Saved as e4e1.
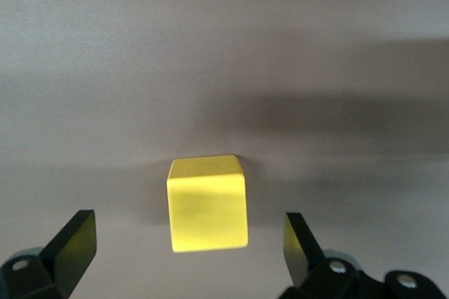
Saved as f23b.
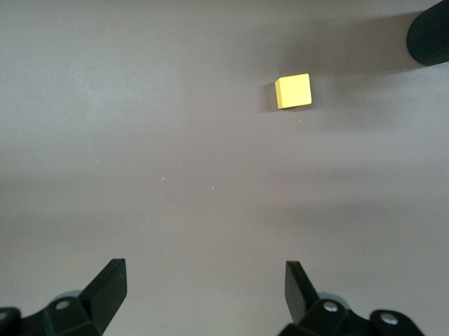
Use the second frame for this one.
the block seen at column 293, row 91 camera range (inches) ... 17.7
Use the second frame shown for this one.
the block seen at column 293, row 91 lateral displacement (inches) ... right: 4.9
